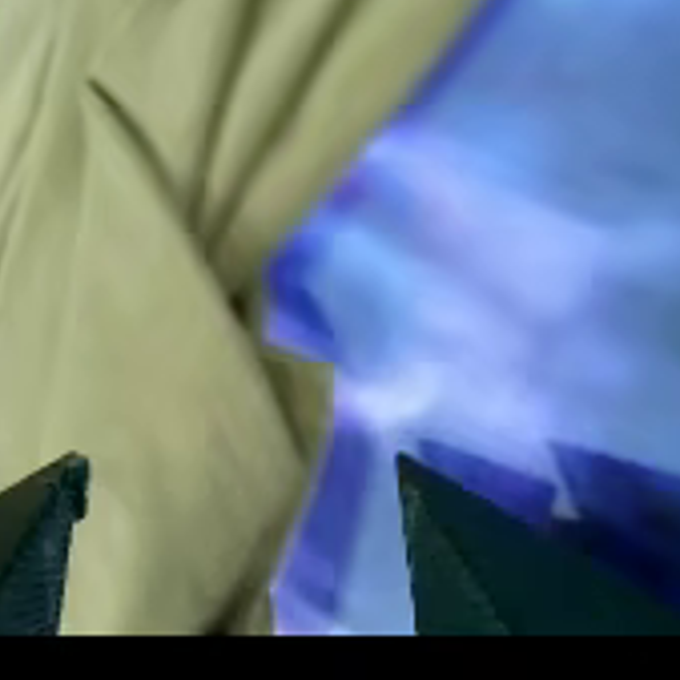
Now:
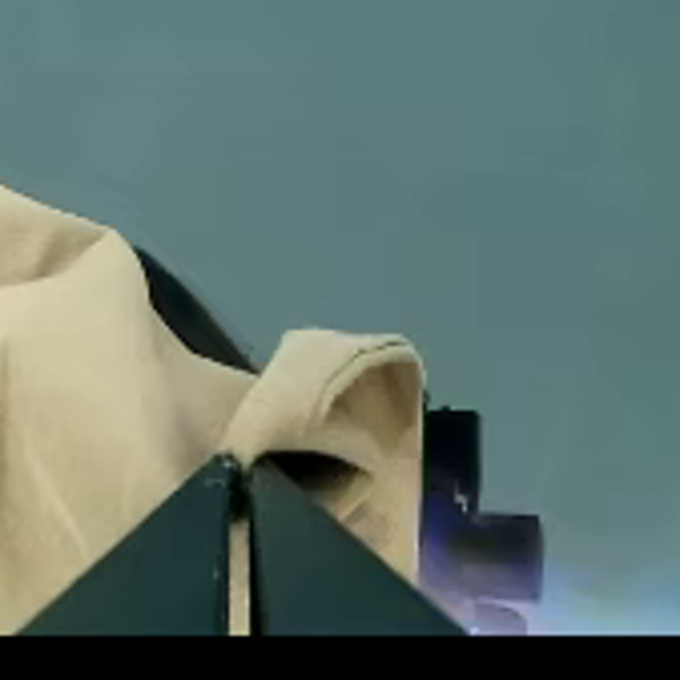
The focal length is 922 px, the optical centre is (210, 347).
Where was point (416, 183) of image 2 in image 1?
out of view
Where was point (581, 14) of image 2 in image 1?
out of view
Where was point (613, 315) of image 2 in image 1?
out of view
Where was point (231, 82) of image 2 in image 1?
out of view
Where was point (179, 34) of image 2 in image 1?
out of view
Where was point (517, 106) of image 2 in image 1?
out of view
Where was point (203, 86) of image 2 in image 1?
out of view
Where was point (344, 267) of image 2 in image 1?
out of view
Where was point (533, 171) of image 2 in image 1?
out of view
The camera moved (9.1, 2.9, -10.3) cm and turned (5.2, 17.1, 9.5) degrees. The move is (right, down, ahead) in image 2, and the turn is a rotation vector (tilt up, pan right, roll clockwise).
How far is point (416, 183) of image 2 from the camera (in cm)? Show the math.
Match in image 1: out of view, so can't triangulate
Depth ≈ 30.7 cm
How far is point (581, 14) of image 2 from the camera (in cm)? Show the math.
Match in image 1: out of view, so can't triangulate
Depth ≈ 29.9 cm
